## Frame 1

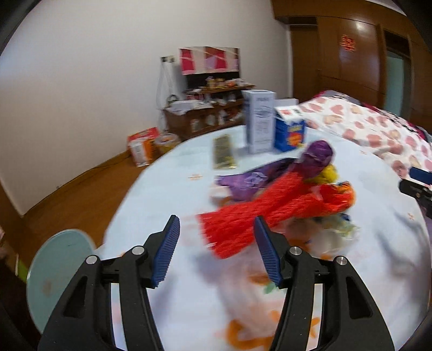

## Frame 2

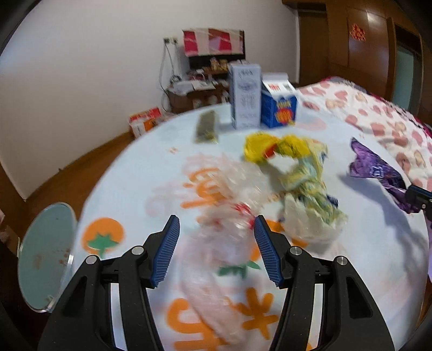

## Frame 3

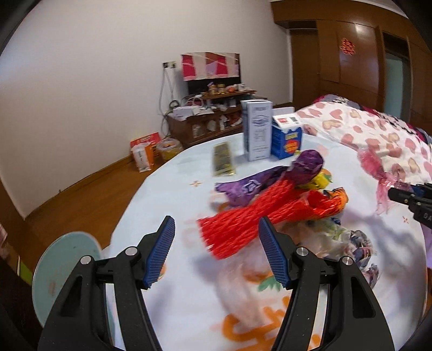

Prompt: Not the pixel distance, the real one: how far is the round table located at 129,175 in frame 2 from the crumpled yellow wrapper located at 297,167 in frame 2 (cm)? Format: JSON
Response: {"value_cm": 24.0}

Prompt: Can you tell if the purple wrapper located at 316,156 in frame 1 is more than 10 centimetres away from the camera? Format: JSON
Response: {"value": true}

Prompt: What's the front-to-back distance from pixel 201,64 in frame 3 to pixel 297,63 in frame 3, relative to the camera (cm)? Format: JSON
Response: {"value_cm": 127.4}

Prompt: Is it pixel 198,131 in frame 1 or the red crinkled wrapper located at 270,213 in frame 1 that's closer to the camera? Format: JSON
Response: {"value": "red crinkled wrapper located at 270,213 in frame 1"}

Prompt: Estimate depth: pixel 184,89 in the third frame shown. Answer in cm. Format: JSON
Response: {"value_cm": 194.0}

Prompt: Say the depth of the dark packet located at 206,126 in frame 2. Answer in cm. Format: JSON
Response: {"value_cm": 32.0}

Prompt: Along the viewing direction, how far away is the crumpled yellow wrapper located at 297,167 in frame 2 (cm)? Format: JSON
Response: {"value_cm": 18.0}

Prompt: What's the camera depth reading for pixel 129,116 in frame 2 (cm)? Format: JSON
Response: {"value_cm": 168.0}

